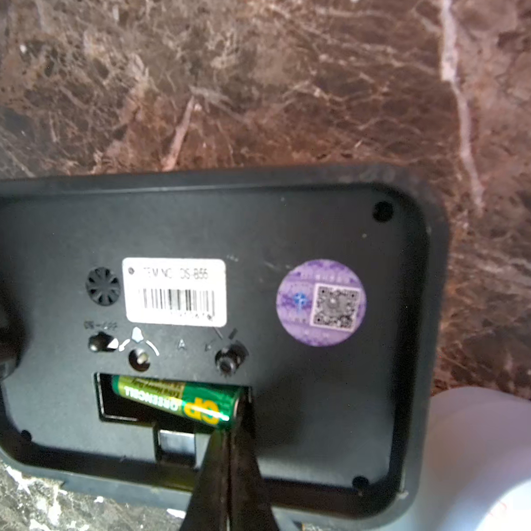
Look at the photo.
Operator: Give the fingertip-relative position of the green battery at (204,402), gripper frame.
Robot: Left: 0.3 in, up: 0.5 in, forward: 0.1 in
